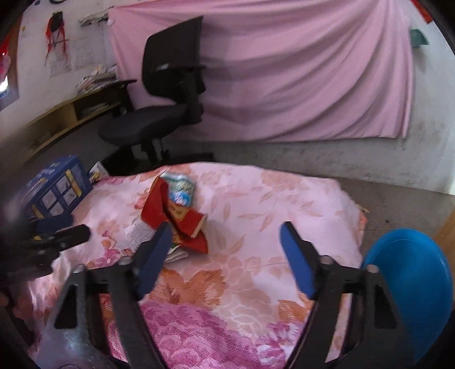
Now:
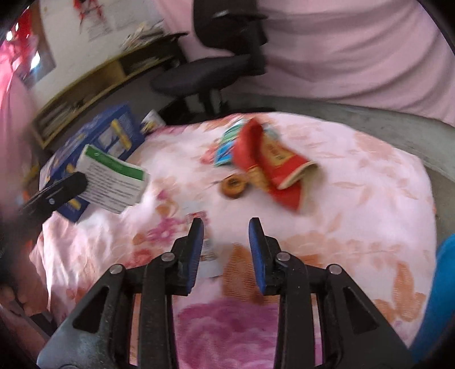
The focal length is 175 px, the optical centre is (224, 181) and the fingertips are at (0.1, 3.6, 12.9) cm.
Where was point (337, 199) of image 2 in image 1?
[240, 228]
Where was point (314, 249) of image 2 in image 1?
[217, 266]
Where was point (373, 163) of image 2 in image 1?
[276, 195]
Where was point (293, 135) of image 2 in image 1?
[207, 181]
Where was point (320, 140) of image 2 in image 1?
[229, 183]
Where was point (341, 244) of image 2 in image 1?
[241, 261]
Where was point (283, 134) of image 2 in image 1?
[199, 181]
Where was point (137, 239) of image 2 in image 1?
[90, 265]
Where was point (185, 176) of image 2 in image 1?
[122, 219]
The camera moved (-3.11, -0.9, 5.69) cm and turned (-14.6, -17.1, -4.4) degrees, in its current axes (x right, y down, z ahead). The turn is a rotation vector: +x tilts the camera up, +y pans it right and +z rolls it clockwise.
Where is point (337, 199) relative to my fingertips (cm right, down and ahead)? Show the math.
In image 1: (240, 228)
Lens distortion: too large to triangulate
Depth ~ 14.0 cm
Right of the camera ~ 10.7 cm
Down from the camera ~ 1.8 cm
From the fingertips = (right, down, depth) - fingertips = (10.7, 1.8, 14.0) - (0.1, 3.6, 12.9) = (10.6, -1.8, 1.1) cm
Between the fingers? no
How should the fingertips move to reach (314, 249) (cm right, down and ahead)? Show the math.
In image 1: (217, 266)
Lens distortion: too large to triangulate
Depth ~ 11.3 cm
Right of the camera ~ 6.9 cm
Down from the camera ~ 5.2 cm
From the fingertips = (right, down, depth) - fingertips = (6.9, 5.2, 11.3) - (0.1, 3.6, 12.9) = (6.8, 1.6, -1.6) cm
Between the fingers? no
